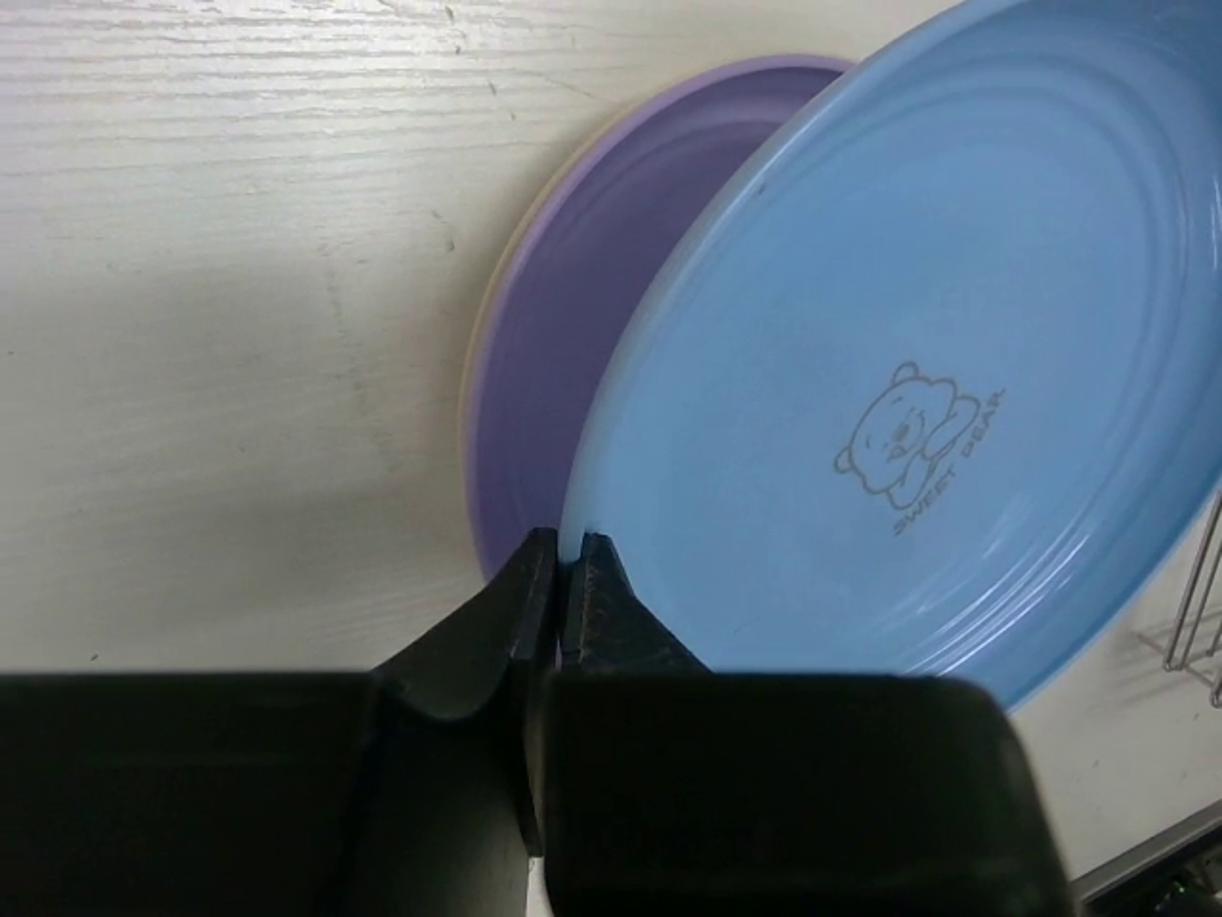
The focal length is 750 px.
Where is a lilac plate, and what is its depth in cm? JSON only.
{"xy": [583, 258], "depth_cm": 18.9}
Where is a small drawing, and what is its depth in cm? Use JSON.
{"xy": [919, 419], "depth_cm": 17.9}
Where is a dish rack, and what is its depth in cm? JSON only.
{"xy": [1190, 648], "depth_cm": 45.7}
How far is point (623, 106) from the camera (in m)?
0.20
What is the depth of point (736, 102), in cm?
18.9
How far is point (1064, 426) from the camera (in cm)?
20.2
